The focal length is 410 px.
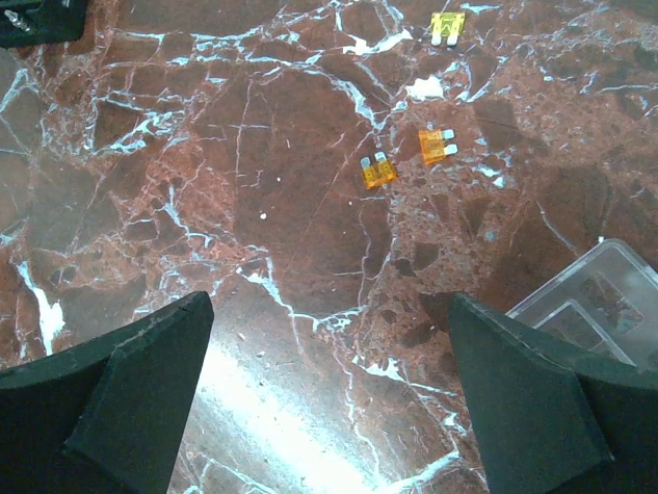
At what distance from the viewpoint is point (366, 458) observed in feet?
0.700

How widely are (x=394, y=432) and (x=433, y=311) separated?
66mm

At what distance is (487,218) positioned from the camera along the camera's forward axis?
21.8 centimetres

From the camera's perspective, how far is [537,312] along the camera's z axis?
186 millimetres

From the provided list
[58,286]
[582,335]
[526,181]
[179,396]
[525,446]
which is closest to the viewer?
[525,446]

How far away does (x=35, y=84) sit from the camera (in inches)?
12.60

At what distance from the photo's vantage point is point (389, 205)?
0.763ft

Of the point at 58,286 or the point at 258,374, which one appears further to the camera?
the point at 58,286

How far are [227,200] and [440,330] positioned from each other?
15.0 centimetres

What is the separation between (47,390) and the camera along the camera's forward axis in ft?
0.207

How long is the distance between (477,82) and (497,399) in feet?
0.623

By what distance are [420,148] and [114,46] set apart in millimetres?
244

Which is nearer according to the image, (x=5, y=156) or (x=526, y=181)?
(x=526, y=181)

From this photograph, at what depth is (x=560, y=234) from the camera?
20.7 centimetres

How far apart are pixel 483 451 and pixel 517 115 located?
18.1 centimetres

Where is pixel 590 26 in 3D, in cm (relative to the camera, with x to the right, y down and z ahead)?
(14.2, -12.0, 22.0)

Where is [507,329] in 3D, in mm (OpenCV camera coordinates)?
(46, 21, 104)

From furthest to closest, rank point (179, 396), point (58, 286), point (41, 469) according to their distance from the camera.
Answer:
point (58, 286), point (179, 396), point (41, 469)

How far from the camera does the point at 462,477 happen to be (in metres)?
0.200

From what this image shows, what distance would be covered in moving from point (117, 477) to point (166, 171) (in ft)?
0.742

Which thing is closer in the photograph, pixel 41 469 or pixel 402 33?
pixel 41 469

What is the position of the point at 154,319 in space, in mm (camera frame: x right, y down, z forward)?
(-48, 20, 112)

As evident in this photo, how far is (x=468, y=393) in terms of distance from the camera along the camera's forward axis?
0.403 ft
